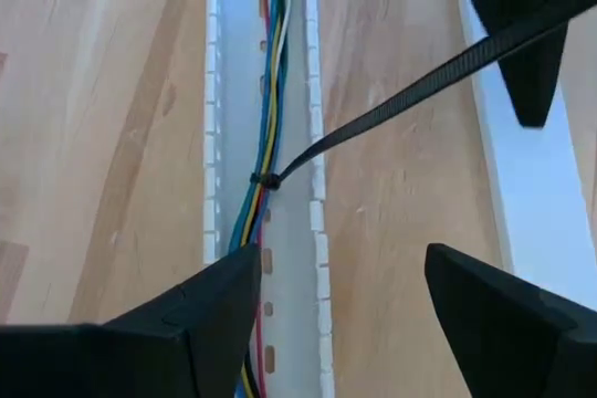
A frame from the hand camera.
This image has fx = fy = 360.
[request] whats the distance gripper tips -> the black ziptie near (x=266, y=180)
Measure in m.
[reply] ~0.098m
